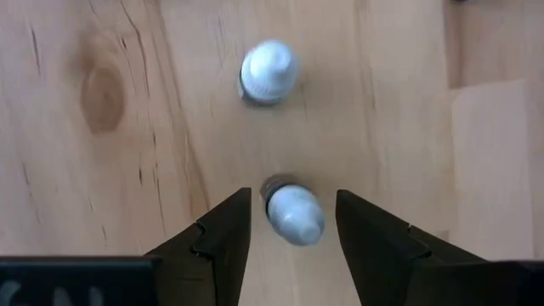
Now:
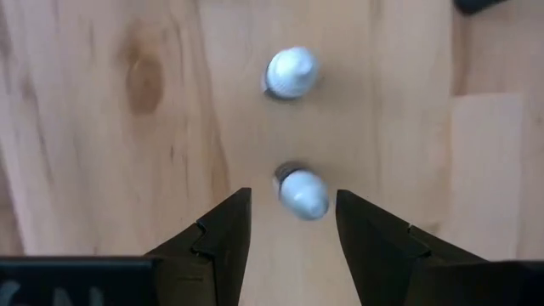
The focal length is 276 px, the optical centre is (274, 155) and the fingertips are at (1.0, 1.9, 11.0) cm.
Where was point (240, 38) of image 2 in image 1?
[210, 40]
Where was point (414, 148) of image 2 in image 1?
[414, 149]
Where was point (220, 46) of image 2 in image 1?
[188, 49]
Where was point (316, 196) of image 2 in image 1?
[309, 217]
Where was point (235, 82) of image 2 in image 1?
[207, 89]
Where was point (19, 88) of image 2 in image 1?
out of view
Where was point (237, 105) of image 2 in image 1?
[212, 115]
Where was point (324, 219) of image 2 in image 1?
[319, 243]
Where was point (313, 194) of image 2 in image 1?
[305, 214]
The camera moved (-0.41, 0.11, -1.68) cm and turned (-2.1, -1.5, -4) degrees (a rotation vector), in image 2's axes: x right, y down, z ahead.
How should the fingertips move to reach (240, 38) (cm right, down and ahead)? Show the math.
Match in image 1: (210, 40)
Lens distortion: small
Corrected for the turn = (210, 40) rotated by (2.1, 1.5, 4) degrees = (225, 25)
Disparity in x = 225 - 240 = -15 px
Pixels from centre = 225 - 274 = -49 px
Depth = (focal length * move right - pixels from centre * move ahead) / disparity = (276 * (-0.41) - (-49) * (-1.68)) / (-15) = (-113.16 - 82.32) / (-15) = -195.48 / (-15) = 13.0 cm
Right of the camera = (x - centre x) * depth / focal length = (240 - 274) * 13.0 / 276 = -1.6 cm
Down from the camera = (y - centre y) * depth / focal length = (38 - 155) * 13.0 / 276 = -5.5 cm
Offset = (right, down, depth) - fingertips = (-1.6, -5.5, 13.0) - (1.0, 1.9, 11.0) = (-2.6, -7.4, 2.0) cm
Between the fingers? no
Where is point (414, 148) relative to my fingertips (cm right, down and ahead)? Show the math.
Match in image 1: (414, 149)
Lens distortion: small, but the point shifts too little to triangulate reliably
Depth by eye: about 15.3 cm
Right of the camera = (x - centre x) * depth / focal length = (414 - 274) * 15.3 / 276 = 7.8 cm
Down from the camera = (y - centre y) * depth / focal length = (148 - 155) * 15.3 / 276 = -0.4 cm
Offset = (right, down, depth) - fingertips = (7.8, -0.4, 15.3) - (1.0, 1.9, 11.0) = (6.8, -2.3, 4.3) cm
Between the fingers? no
